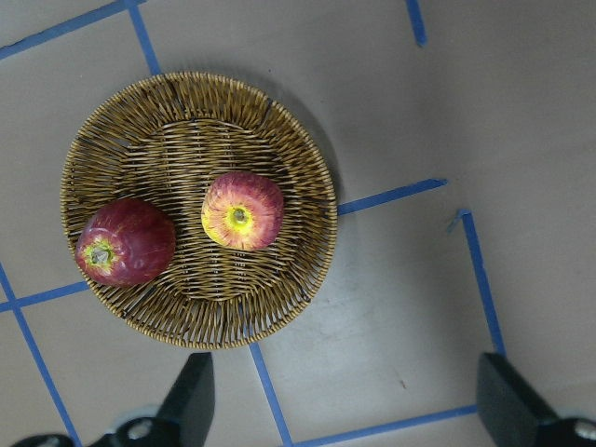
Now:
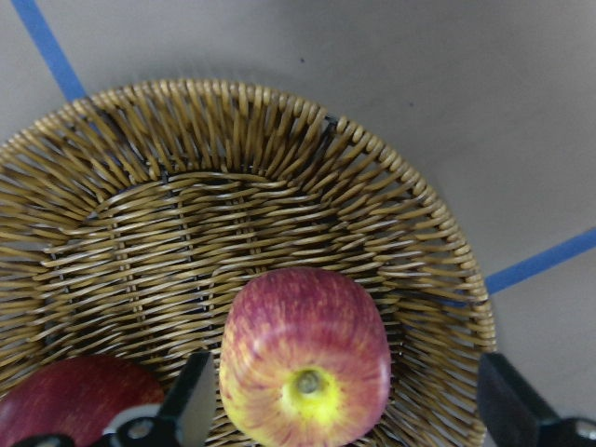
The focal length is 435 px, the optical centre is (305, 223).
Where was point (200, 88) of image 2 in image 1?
[213, 77]
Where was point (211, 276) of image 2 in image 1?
[208, 174]
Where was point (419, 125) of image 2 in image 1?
[325, 112]
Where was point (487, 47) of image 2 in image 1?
[363, 78]
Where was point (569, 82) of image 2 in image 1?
[405, 101]
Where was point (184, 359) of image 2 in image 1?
[188, 217]
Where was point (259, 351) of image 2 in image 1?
[219, 194]
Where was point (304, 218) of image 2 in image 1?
[260, 151]
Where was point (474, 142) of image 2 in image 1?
[352, 126]
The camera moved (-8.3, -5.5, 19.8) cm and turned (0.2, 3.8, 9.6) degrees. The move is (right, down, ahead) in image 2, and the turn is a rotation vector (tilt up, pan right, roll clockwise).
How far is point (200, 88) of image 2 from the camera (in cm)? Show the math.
Same point in image 1: (213, 77)
Lens distortion: small
With the camera's turn undone = (213, 77) rotated by (-0.2, -3.8, -9.6) degrees = (159, 96)
Shift in x = 159 − 200 = -41 px
Pixels from centre = 159 − 305 = -146 px
Depth = (focal length × move right − pixels from centre × move ahead) / shift = (435 × (-8.3) − (-146) × 19.8) / (-41) = (-3610.5 − (-2890.8)) / (-41) = -719.7 / (-41) = 17.6 cm
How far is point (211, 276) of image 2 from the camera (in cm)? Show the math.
Same point in image 1: (208, 174)
Lens distortion: small
With the camera's turn undone = (208, 174) rotated by (-0.2, -3.8, -9.6) degrees = (171, 194)
Shift in y = 194 − 276 = -82 px
Pixels from centre = 194 − 223 = -29 px
Depth = (focal length × move down − pixels from centre × move ahead) / shift = (435 × (-5.5) − (-29) × 19.8) / (-82) = (-2392.5 − (-574.2)) / (-82) = -1818.3 / (-82) = 22.2 cm
